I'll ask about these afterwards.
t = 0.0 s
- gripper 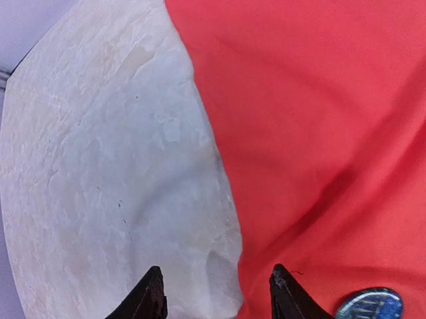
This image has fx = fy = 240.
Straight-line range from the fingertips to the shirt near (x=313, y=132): 3.5 inches.
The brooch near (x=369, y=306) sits 3.7 inches from the gripper's fingertips.
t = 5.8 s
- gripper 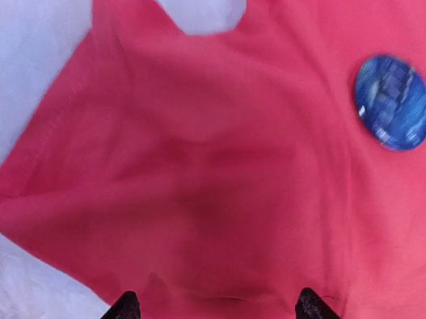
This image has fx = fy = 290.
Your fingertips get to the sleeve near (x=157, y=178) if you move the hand 1.0 inches to the left, 1.2 inches up and 1.6 inches forward.
